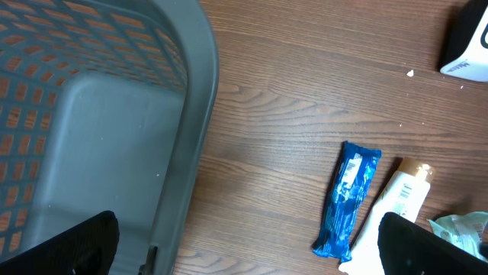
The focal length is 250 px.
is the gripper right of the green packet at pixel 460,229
nope
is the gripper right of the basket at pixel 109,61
yep
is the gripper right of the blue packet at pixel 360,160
nope
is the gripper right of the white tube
nope
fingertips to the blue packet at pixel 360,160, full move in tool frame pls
right by 17.9 centimeters, then down by 12.8 centimeters, then forward by 25.9 centimeters
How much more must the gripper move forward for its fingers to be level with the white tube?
roughly 22.5 centimeters
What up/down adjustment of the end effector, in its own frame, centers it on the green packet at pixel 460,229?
down by 21.8 centimeters
